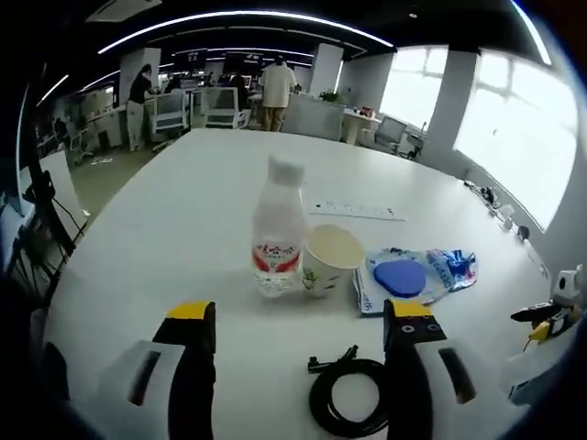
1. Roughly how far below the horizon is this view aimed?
39 degrees
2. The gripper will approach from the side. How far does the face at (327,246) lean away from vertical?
88 degrees
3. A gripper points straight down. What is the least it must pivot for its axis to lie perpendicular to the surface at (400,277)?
1 degree
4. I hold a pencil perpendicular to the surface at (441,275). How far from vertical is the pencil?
27 degrees
